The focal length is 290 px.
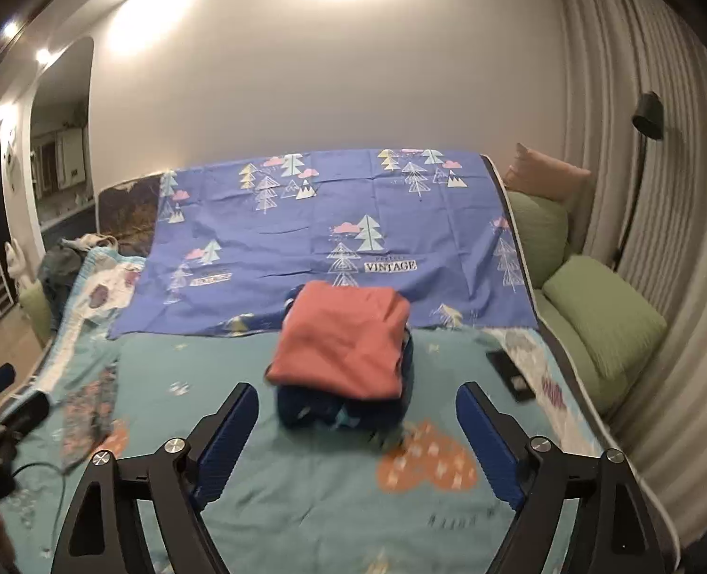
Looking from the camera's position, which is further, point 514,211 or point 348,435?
point 514,211

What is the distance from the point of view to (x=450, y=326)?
0.730m

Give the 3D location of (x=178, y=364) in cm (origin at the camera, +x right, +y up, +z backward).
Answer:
(-37.8, -16.0, -52.7)

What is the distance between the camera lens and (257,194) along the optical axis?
107.7 cm

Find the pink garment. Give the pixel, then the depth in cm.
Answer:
[347,344], 42.8 cm

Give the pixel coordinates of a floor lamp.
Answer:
[638,175]

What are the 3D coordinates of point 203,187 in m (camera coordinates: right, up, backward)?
(-0.649, 0.439, -1.086)

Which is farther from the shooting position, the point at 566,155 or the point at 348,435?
the point at 566,155

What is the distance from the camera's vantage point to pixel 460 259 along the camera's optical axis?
0.934m

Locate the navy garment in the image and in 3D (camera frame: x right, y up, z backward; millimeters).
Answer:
(342,408), at (-16, -170, -383)

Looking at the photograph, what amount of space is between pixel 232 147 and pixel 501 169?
1257mm

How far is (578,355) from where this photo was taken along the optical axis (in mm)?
693

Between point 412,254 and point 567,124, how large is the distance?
3.822 ft

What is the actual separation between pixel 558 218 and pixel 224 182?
1.471m

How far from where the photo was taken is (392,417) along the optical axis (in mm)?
391

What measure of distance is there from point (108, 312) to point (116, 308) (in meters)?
0.040

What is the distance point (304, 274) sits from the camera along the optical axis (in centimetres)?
86.6

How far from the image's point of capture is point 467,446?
14.73 inches

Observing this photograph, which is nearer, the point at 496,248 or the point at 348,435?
the point at 348,435

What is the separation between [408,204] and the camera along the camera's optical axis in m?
1.040
